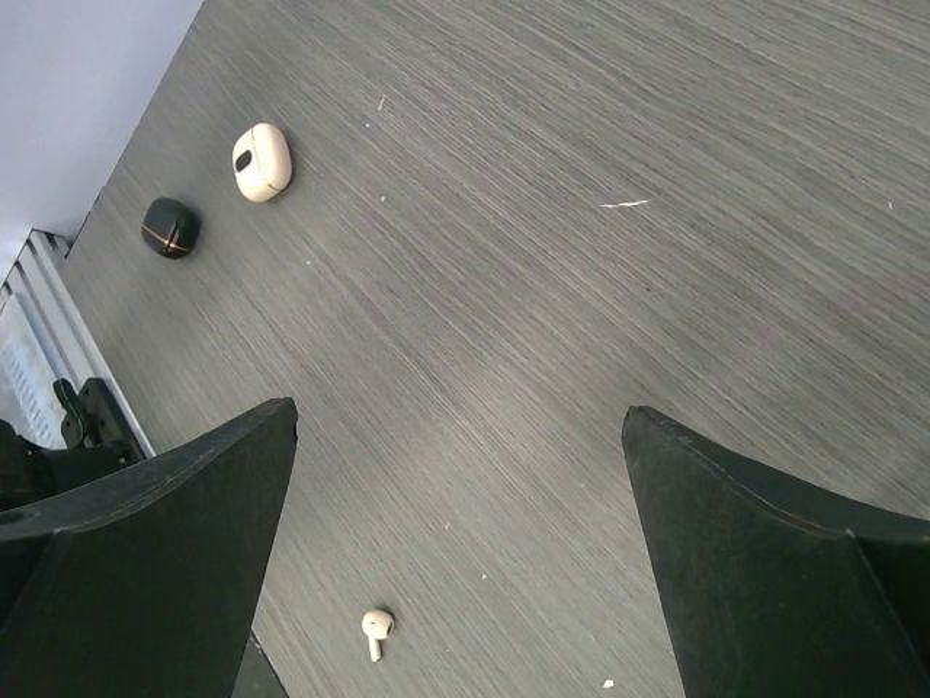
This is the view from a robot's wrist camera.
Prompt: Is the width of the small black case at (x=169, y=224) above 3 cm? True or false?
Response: true

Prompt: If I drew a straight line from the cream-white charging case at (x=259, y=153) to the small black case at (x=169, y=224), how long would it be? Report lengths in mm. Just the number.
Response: 108

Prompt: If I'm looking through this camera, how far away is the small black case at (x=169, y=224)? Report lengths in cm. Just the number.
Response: 44

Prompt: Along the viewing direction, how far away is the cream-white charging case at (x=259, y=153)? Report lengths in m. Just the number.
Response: 0.40

